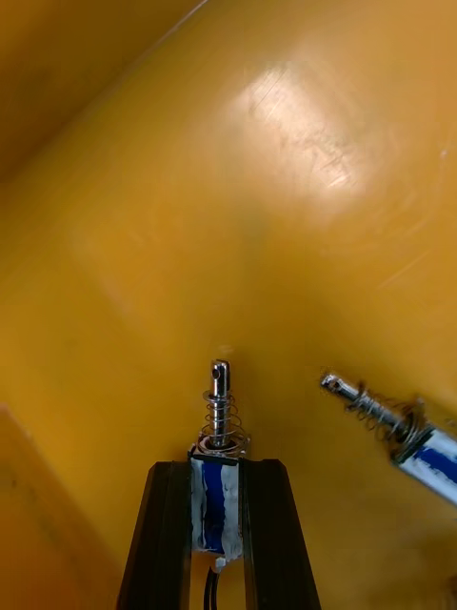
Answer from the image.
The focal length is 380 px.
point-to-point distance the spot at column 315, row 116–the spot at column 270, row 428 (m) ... 0.084
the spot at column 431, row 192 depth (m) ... 0.091
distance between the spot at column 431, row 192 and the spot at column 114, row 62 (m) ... 0.084
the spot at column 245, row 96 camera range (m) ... 0.094
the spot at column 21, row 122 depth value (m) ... 0.090
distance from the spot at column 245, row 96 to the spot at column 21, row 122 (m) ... 0.055
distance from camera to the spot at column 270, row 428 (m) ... 0.106
